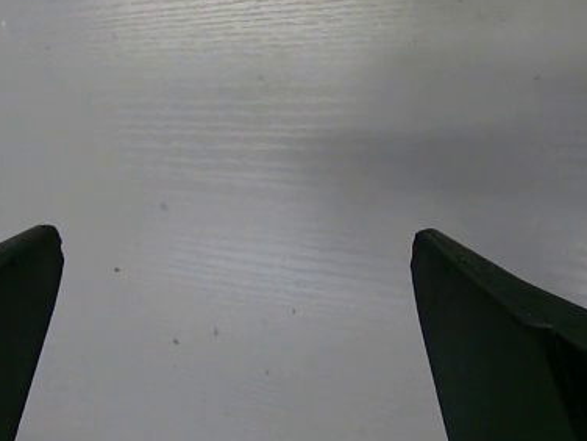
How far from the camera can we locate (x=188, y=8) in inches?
9.15

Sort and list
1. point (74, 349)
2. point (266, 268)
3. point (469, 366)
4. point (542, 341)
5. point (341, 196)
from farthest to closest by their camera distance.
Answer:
1. point (74, 349)
2. point (266, 268)
3. point (341, 196)
4. point (469, 366)
5. point (542, 341)

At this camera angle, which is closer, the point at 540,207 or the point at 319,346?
the point at 540,207

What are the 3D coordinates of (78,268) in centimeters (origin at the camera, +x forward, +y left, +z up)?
(29.3, 10.3, -2.3)

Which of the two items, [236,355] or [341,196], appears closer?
[341,196]

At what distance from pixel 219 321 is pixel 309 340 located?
1.65 inches

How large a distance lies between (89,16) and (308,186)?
116mm

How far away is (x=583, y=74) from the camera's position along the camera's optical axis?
0.20 m

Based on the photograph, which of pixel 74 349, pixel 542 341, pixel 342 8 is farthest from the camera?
pixel 74 349

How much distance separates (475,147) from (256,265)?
0.10 m

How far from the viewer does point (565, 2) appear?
195mm

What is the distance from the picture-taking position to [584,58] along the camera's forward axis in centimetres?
19.9

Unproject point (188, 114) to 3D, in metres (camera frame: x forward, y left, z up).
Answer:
(0.248, 0.043, 0.043)

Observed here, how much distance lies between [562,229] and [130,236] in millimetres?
178

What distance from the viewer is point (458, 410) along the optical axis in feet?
0.39

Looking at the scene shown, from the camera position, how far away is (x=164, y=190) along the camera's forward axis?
0.864ft

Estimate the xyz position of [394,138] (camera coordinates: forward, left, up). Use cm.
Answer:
(22.7, -3.7, 3.0)

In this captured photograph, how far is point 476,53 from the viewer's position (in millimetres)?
208

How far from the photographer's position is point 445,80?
0.21 metres

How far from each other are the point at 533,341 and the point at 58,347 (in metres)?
0.28

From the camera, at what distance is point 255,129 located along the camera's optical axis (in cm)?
24.1

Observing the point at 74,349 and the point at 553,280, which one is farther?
the point at 74,349

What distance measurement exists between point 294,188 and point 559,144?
97 millimetres
